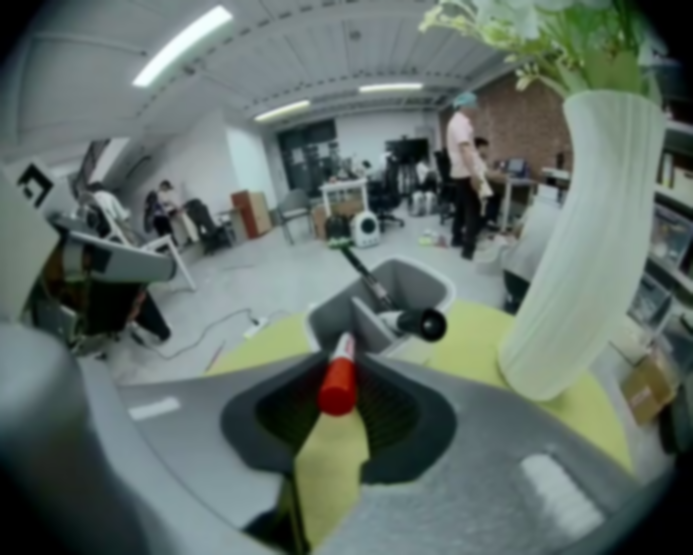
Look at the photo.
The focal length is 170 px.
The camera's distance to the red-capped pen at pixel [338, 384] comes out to 0.07 m.
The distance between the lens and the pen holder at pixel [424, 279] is 0.16 m.
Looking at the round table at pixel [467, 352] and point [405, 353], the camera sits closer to point [405, 353].
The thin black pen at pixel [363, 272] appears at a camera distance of 0.18 m.
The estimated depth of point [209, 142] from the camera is 2.28 m.
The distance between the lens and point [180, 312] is 1.40 m.
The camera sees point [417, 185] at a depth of 3.97 m.
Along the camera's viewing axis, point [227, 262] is 2.40 m out.
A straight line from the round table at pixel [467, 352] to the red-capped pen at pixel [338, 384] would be 0.17 m long.
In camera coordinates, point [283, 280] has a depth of 1.66 m.
